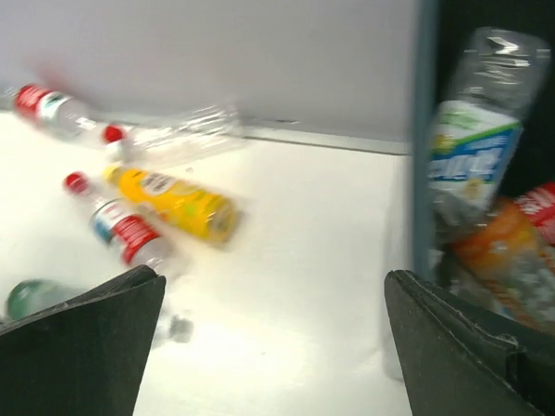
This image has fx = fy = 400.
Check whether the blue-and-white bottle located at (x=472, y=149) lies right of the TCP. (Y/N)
Y.
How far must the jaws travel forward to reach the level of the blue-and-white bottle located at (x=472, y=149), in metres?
0.160 metres or so.
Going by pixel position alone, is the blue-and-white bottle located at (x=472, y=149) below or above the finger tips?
In the image, the blue-and-white bottle located at (x=472, y=149) is above the finger tips.
